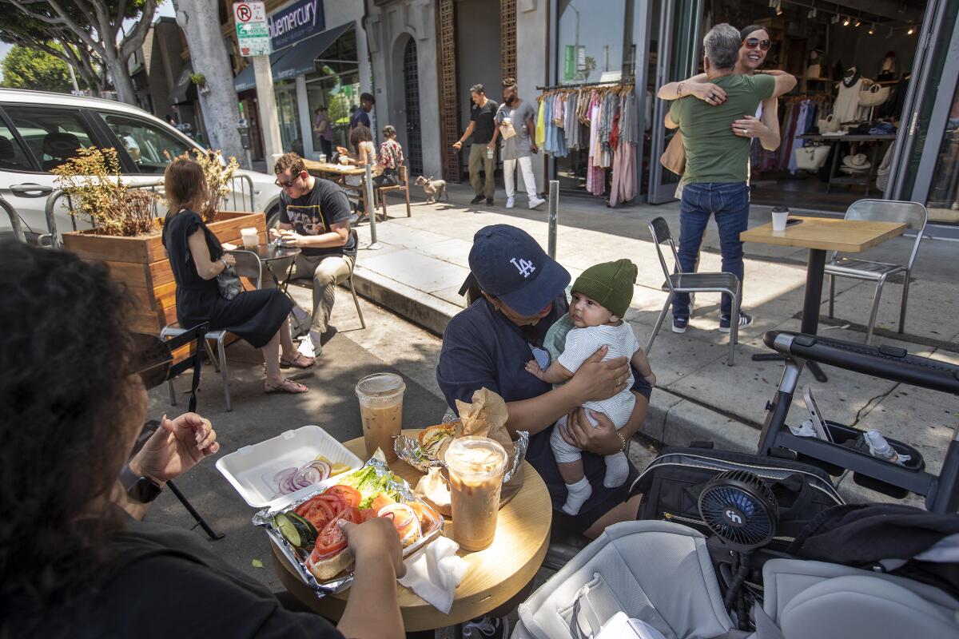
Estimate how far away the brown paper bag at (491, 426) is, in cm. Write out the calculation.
Edge pixels: (455, 401), (515, 495)
Physical size ≈ 30.8 cm
Size in pixels = √((515 − 455)² + (495 − 401)²) = 112 px
Focal length ≈ 530 px
Distance = focal length × physical size ÷ size in pixels = 530 × 30.8 ÷ 112 = 145.8 cm
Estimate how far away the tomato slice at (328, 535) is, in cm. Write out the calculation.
Edge pixels: (346, 509), (327, 559)
Physical size ≈ 12.2 cm
Size in pixels = √((346 − 327)² + (559 − 509)²) = 53 px
Distance = focal length × physical size ÷ size in pixels = 530 × 12.2 ÷ 53 = 122.0 cm
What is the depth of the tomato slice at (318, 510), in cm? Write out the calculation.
Edge pixels: (309, 523), (335, 496)
Physical size ≈ 9.1 cm
Size in pixels = √((335 − 309)² + (523 − 496)²) = 37 px
Distance = focal length × physical size ÷ size in pixels = 530 × 9.1 ÷ 37 = 130.4 cm
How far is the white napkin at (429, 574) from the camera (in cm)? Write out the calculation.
Edge pixels: (447, 537), (422, 599)
Physical size ≈ 15.9 cm
Size in pixels = √((447 − 422)² + (599 − 537)²) = 67 px
Distance = focal length × physical size ÷ size in pixels = 530 × 15.9 ÷ 67 = 125.8 cm
